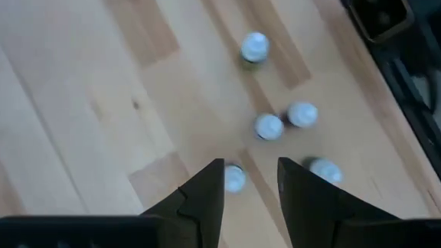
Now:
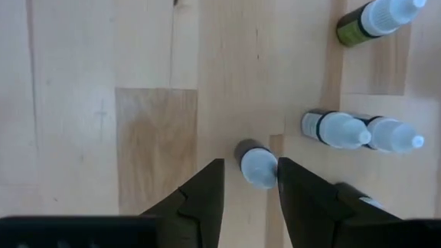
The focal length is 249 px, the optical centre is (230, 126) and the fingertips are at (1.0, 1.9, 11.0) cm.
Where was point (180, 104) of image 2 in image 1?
[171, 164]
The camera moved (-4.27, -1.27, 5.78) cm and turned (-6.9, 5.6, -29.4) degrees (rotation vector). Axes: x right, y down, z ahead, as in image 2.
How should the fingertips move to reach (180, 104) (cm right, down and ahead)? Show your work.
In image 1: (171, 164)
Lens distortion: small
Without the rotation = (171, 164) rotated by (6.9, -5.6, 29.4) degrees = (142, 95)
Parallax in x = 142 − 180 = -38 px
Pixels from centre = 142 − 230 = -88 px
Depth = (focal length × move right − pixels from centre × move ahead) / parallax = (249 × (-4.27) − (-88) × 5.78) / (-38) = (-1063.23 − (-508.64)) / (-38) = -554.59 / (-38) = 14.6 cm
Right of the camera = (x − centre x) × depth / focal length = (180 − 230) × 14.6 / 249 = -2.9 cm
Down from the camera = (y − centre y) × depth / focal length = (104 − 126) × 14.6 / 249 = -1.3 cm
From the fingertips = (right, down, depth) − fingertips = (-2.9, -1.3, 14.6) − (1.0, 1.9, 11.0) = (-3.9, -3.2, 3.6) cm
Would the fingertips close on that exact spot? no
